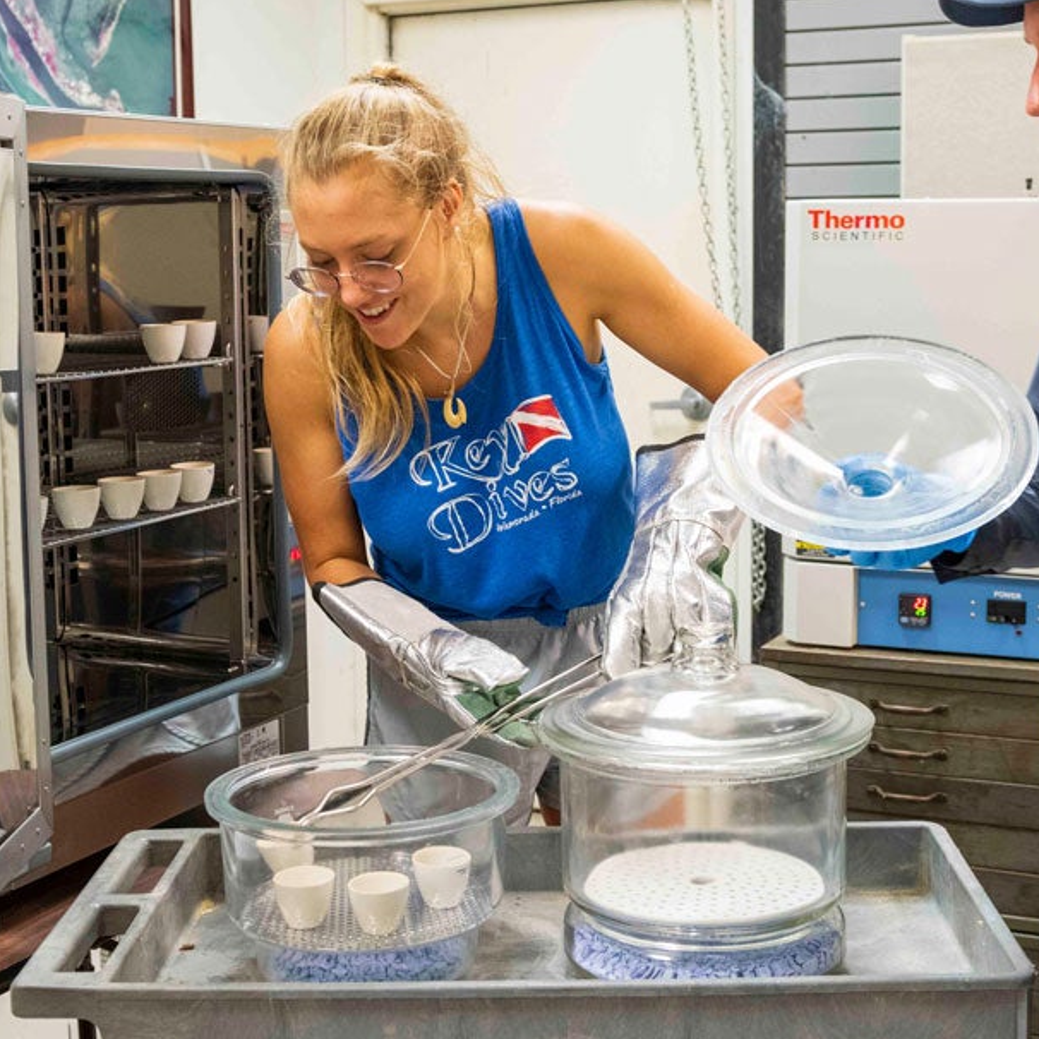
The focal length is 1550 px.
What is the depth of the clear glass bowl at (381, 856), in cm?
135.2
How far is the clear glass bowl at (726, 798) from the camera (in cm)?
139.5
